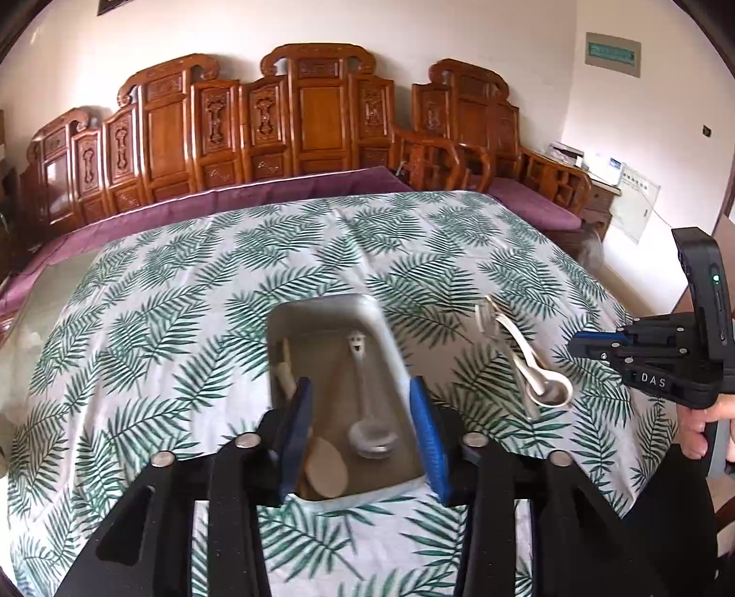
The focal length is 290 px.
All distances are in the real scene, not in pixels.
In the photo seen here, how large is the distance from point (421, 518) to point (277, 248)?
457 mm

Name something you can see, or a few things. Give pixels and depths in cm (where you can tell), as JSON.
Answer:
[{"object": "wooden spoon", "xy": [327, 469], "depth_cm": 21.5}, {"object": "table", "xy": [181, 321], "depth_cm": 34.5}, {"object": "grey tray", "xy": [332, 305], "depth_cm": 32.8}, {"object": "smiley handle", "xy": [370, 433], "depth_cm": 22.9}, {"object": "white ceramic spoon", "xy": [548, 390], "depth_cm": 28.8}, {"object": "clear fork", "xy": [506, 349]}]

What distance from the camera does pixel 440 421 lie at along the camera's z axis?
9.4 centimetres

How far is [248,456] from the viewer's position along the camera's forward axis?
0.234ft

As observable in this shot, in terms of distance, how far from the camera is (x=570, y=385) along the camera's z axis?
26.9cm

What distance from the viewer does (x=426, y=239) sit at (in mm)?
552

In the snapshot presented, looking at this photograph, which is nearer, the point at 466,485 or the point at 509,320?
the point at 466,485

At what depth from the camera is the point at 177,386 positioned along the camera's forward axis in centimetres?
27.1

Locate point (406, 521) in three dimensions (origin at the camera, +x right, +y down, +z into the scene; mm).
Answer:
(34, 184, 190)

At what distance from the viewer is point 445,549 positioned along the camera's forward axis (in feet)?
0.554

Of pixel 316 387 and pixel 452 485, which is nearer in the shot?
pixel 452 485

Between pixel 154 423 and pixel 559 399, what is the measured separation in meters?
0.453

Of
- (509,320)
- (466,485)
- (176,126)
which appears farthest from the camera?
(176,126)

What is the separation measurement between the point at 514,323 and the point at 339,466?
0.308 metres

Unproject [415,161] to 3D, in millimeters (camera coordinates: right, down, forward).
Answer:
(191, -545, 1070)

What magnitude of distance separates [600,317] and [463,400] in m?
0.355

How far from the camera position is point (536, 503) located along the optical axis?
6.0cm

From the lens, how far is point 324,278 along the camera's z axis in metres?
0.437
